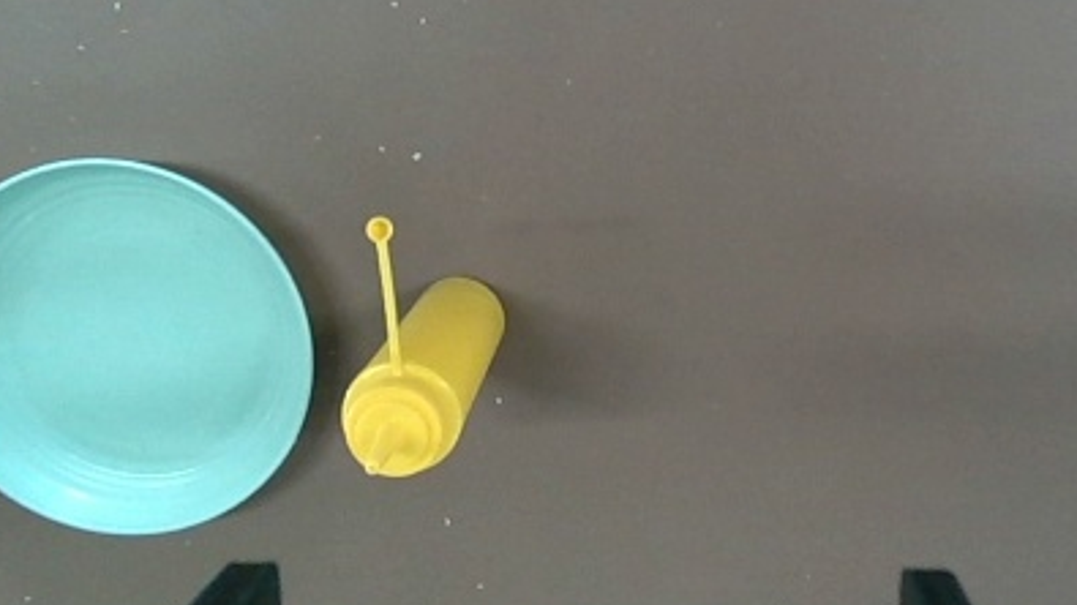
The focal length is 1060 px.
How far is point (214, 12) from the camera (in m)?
0.524
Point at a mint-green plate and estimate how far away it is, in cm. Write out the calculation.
Pixel: (113, 333)
Endpoints: (114, 162), (114, 532)
Size in the image = 532 - 162 = 370 px
Real size ≈ 19.6 cm
Distance = focal length · real size / size in the image = 1060 · 19.6 / 370 = 56.2 cm
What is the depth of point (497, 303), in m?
0.543
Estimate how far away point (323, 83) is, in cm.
53.2
